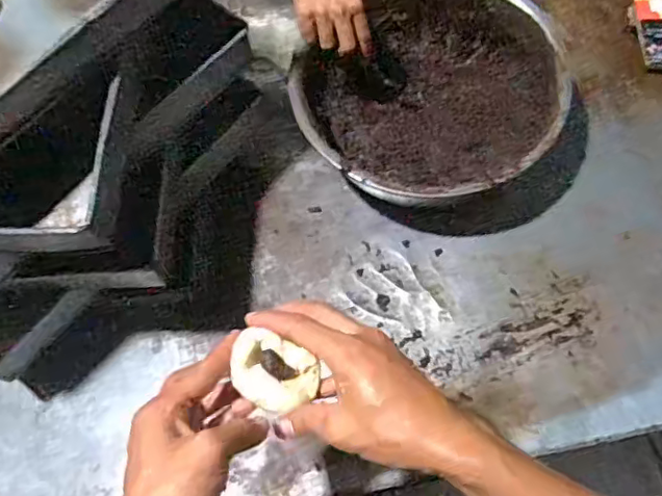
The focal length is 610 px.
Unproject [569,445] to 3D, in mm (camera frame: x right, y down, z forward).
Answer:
(280, 231, 693)

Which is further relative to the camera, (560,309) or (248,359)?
(560,309)

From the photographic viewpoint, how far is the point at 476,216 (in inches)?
31.44

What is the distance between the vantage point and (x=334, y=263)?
804 millimetres

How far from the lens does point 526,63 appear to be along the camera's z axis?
0.825m

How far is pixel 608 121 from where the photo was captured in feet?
2.880

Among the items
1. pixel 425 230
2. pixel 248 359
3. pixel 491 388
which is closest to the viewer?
pixel 248 359

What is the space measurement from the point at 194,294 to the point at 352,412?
1.415ft

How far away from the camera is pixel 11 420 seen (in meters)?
0.767

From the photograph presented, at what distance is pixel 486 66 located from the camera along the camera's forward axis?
853mm

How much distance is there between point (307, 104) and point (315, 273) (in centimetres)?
21.9

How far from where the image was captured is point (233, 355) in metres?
0.450

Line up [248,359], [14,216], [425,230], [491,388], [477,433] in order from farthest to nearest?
[425,230] → [491,388] → [14,216] → [248,359] → [477,433]

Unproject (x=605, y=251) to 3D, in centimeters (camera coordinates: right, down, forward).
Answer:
(36.9, 0.4, 78.8)

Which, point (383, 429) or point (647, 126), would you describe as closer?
point (383, 429)

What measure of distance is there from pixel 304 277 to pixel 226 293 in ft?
0.339

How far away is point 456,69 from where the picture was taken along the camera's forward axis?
866 millimetres

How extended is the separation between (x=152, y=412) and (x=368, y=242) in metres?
0.463

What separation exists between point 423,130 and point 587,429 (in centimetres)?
44.0

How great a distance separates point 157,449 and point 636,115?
817mm

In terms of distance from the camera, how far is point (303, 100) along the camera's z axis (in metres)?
0.775

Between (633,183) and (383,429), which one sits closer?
(383,429)

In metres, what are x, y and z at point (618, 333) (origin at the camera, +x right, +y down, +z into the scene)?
(0.363, 0.108, 0.740)
